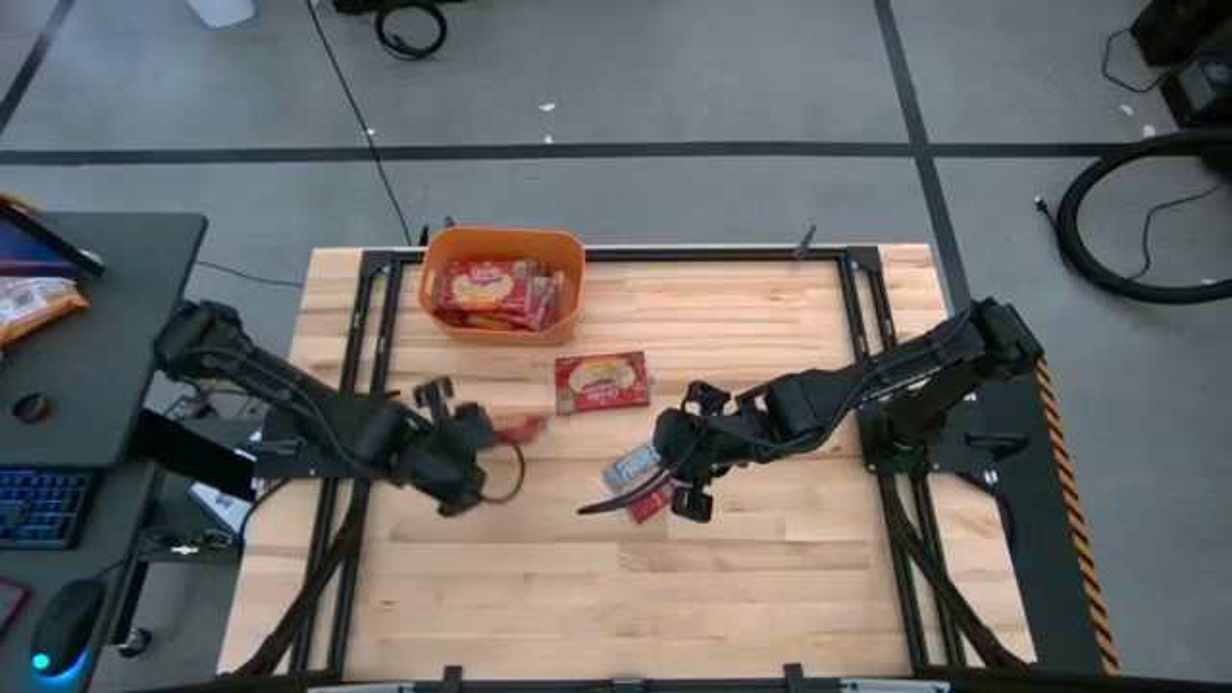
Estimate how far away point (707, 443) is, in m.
0.653
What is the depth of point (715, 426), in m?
0.646
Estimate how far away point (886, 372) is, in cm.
64.7
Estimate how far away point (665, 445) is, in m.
0.737
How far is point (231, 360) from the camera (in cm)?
64.7
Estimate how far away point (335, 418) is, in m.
0.656
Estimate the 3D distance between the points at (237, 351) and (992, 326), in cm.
82.1
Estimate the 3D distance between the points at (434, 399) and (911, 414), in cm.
67.9
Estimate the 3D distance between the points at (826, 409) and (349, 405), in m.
0.511
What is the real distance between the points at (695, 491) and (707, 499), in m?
0.020
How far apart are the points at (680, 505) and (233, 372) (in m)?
0.520
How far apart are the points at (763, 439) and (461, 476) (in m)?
0.337
